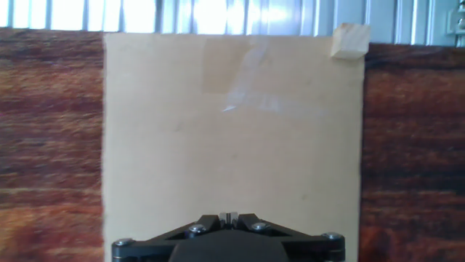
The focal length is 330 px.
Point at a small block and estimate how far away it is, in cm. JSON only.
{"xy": [351, 35], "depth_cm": 34.5}
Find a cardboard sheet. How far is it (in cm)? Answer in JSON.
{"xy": [200, 160], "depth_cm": 36.5}
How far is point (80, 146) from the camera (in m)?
0.36
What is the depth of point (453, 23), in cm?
38.4
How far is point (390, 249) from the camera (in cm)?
39.0
